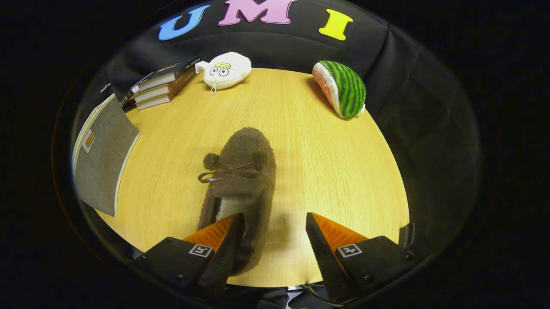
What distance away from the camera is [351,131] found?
1.096 feet

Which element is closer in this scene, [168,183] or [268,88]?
[168,183]

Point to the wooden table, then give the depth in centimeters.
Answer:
(326, 172), 25.8 centimeters

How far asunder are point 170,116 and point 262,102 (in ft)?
0.890

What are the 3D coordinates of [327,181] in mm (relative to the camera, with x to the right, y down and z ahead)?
(90, 45, 248)

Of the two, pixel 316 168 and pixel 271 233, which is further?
pixel 316 168

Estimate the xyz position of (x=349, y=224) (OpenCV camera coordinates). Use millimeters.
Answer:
(126, 133, 205)

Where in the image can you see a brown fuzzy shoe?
[242,172]

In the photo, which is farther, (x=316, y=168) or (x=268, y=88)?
(x=268, y=88)

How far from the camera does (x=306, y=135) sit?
0.993 feet

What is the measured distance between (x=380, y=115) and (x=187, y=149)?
0.939m

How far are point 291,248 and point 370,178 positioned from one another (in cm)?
22.9

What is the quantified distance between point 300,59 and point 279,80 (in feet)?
1.038

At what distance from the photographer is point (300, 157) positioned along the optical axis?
0.269 metres

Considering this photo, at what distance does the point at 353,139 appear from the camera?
320mm

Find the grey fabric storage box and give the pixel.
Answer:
[103,159]

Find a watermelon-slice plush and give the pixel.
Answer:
(341, 88)

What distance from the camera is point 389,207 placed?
0.228 metres

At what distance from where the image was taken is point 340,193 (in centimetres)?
23.7

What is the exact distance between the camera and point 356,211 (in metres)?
0.219

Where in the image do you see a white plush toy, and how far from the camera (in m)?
[226,70], 0.318 m

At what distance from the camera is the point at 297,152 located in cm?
27.5
